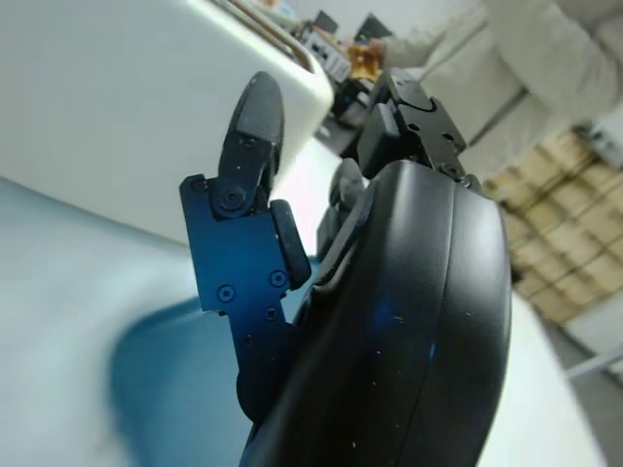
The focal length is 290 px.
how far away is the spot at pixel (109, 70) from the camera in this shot 15.0 centimeters
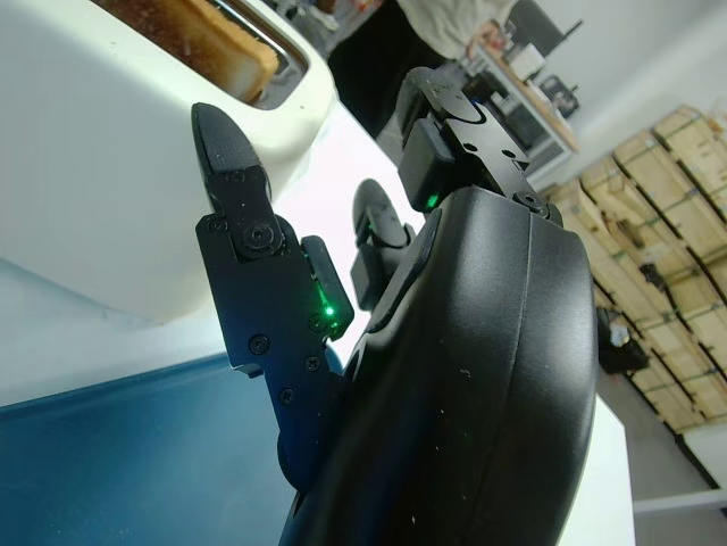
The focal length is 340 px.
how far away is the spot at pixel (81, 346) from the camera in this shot 19.9 centimeters
